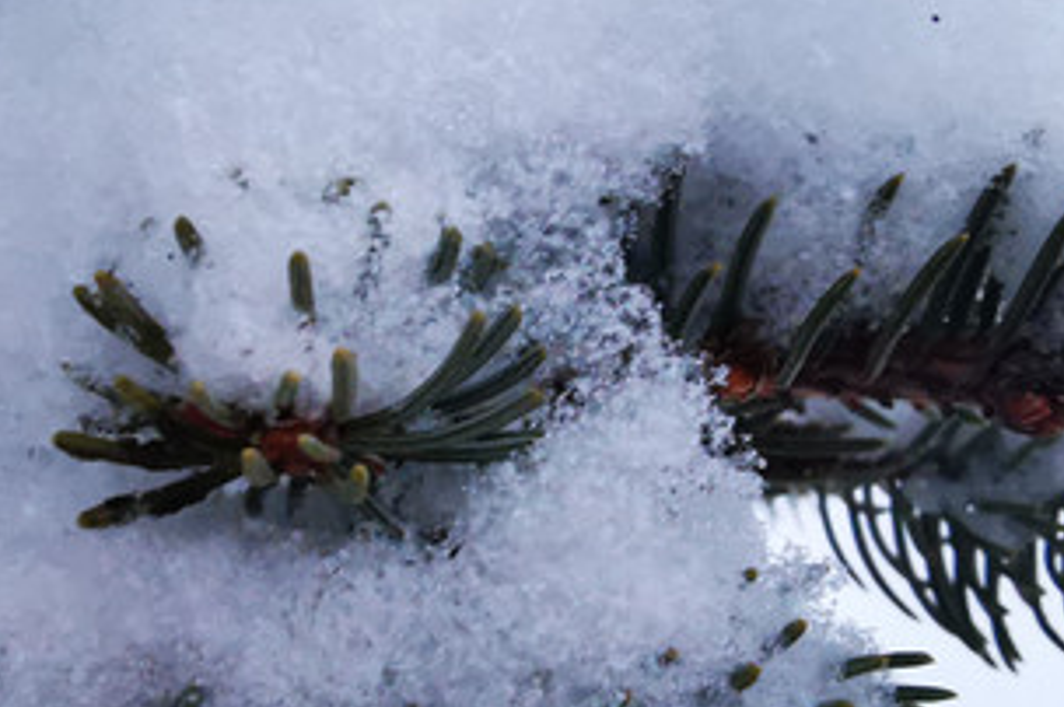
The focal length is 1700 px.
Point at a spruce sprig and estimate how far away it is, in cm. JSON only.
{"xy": [292, 432], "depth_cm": 17.2}
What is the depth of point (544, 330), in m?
0.192
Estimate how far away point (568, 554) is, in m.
0.188
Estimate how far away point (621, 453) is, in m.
0.192
